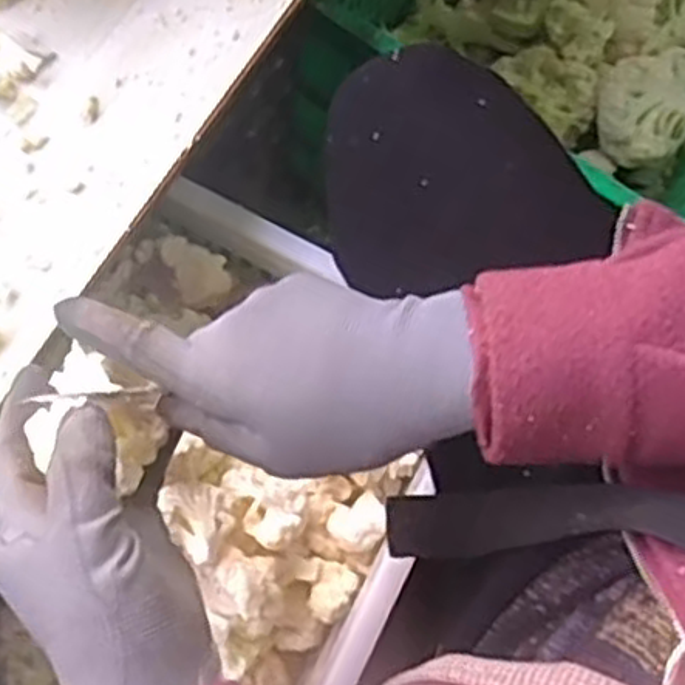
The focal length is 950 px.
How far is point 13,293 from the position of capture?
0.50 metres

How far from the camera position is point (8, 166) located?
0.52m

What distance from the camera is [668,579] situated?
0.36 meters

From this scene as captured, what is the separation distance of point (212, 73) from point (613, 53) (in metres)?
0.54

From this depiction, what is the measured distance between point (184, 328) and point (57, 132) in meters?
0.16

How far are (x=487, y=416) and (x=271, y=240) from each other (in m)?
0.27

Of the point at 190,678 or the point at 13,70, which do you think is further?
the point at 13,70

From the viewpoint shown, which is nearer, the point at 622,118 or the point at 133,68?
the point at 133,68

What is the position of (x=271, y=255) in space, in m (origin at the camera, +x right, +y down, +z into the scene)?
(-0.047, -0.057, 0.619)

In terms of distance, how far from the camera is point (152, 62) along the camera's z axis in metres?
0.56

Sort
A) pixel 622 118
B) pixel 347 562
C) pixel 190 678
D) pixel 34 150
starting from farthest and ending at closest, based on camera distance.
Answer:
pixel 622 118 → pixel 347 562 → pixel 34 150 → pixel 190 678

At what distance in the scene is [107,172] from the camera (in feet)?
1.75

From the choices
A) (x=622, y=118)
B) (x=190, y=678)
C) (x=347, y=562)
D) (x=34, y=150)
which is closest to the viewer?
(x=190, y=678)

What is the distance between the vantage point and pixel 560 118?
0.93 metres

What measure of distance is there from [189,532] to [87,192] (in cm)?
20.4

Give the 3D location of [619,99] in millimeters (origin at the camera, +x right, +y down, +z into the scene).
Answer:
(257, -229, 906)

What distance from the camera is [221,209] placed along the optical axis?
61.0cm

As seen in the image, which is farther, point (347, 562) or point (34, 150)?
point (347, 562)

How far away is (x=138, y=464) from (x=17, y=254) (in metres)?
0.17

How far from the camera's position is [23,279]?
50.4 cm

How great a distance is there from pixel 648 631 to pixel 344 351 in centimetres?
15.0

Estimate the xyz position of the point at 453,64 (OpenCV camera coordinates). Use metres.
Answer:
(0.065, -0.165, 0.560)

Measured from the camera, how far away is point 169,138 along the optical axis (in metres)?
0.55
